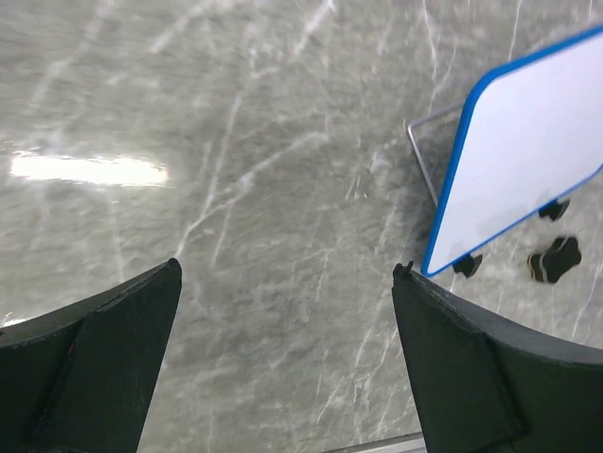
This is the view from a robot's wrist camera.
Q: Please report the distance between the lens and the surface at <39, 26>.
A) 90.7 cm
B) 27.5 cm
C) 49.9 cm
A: B)
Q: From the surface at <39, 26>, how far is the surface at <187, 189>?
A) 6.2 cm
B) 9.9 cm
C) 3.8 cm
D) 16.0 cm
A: D)
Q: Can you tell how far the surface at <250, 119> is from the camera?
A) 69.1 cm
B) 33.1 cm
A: B)
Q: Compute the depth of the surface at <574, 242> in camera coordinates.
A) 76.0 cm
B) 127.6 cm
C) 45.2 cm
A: C)
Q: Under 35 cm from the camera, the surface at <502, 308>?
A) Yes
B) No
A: B)
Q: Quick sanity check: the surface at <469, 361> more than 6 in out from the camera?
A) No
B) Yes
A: A)
